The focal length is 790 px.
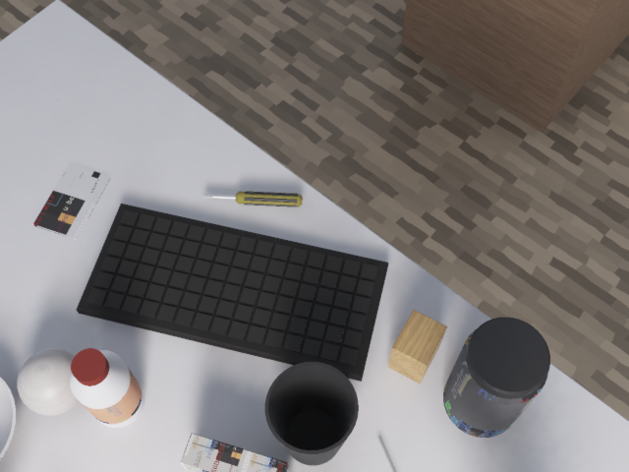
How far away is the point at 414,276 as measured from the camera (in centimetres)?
83.9

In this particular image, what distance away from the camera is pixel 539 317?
164.9cm

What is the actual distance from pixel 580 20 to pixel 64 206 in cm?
110.5

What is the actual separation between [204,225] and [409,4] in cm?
118.9

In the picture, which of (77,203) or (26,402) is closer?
(26,402)

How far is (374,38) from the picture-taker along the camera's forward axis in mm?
2001

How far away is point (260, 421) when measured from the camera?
76.9 centimetres

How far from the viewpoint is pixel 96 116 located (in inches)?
37.00

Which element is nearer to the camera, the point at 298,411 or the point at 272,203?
the point at 298,411

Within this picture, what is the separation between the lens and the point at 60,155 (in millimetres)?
914

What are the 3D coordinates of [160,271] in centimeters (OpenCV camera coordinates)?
(-16.1, 3.7, 82.6)

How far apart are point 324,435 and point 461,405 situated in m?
0.137

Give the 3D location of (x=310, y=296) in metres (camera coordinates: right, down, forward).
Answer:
(-0.005, 0.062, 0.811)

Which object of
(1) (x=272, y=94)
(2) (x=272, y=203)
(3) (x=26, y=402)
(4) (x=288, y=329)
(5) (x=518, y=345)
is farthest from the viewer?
(1) (x=272, y=94)

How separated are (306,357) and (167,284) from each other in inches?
6.50

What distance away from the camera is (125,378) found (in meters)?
0.706

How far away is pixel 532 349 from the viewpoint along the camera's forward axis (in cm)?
65.3
